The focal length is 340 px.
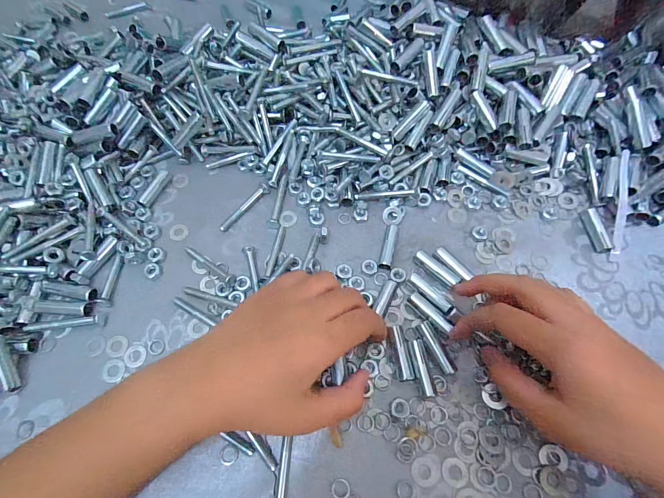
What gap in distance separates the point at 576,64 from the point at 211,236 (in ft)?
1.21

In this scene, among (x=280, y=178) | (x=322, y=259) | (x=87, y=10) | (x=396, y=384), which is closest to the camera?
(x=396, y=384)

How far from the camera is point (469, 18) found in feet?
1.17

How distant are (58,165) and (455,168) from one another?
14.04 inches

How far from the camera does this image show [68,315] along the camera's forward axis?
0.26 m

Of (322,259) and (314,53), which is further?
(314,53)

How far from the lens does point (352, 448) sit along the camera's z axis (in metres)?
0.22

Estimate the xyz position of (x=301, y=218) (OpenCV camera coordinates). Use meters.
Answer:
(-0.028, -0.027, 0.304)

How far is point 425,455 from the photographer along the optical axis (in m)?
0.22

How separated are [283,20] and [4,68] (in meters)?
0.30

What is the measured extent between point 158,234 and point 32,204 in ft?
0.32

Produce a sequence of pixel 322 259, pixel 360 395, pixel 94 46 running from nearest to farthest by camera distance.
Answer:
pixel 360 395, pixel 322 259, pixel 94 46

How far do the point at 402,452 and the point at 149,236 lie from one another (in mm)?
257

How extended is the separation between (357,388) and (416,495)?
7.5cm

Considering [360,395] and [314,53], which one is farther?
[314,53]

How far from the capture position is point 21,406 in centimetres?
22.1

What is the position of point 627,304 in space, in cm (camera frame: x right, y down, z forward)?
(22.9, 4.4, 28.0)

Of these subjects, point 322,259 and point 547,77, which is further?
point 547,77

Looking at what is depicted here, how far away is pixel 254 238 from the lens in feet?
0.97

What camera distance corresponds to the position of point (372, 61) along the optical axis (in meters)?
0.33

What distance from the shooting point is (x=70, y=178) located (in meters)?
0.29

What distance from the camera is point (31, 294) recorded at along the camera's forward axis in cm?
25.0

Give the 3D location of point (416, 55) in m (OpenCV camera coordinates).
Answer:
(0.078, -0.182, 0.334)
